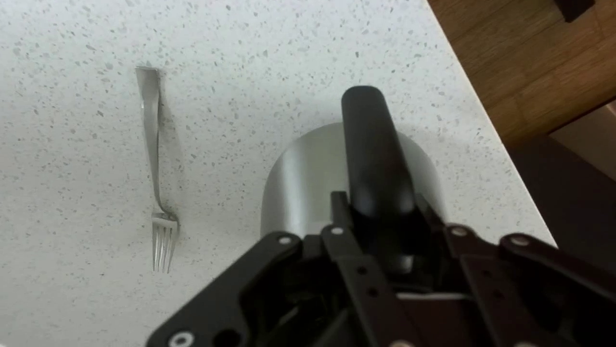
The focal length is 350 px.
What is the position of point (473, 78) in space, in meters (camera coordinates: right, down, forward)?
(0.523, -0.306, 1.128)

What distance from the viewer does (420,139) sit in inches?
11.86

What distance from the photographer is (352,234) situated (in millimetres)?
125

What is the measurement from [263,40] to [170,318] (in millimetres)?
228

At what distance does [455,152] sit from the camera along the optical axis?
0.306 m

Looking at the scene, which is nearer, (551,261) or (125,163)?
(551,261)

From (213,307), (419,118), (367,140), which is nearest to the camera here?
(213,307)

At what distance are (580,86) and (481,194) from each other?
1108 mm

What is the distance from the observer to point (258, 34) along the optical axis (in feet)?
0.873

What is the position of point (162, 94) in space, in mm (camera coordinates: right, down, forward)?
(-121, -66, 291)

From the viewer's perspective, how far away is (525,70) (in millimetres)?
1112

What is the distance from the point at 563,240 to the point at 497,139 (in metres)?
0.704

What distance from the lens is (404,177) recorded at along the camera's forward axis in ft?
0.486

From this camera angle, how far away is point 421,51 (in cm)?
26.7

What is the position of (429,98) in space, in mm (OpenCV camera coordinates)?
(96, -62, 284)

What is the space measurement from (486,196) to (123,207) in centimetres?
34.7

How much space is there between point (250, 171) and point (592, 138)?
3.641 ft

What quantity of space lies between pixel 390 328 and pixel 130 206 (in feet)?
1.097

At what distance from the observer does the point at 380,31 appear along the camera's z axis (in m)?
0.261

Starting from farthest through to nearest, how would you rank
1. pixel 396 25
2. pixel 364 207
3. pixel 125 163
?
pixel 125 163 > pixel 396 25 > pixel 364 207

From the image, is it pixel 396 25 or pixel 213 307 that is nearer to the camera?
pixel 213 307

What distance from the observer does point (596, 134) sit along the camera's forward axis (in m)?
1.015

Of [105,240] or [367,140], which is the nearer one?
[367,140]
